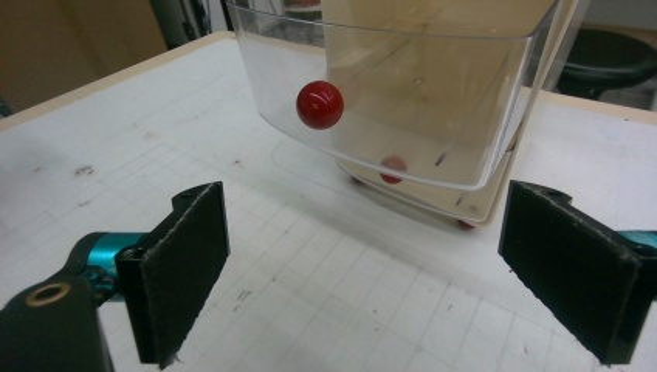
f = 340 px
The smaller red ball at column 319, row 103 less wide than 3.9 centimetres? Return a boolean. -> true
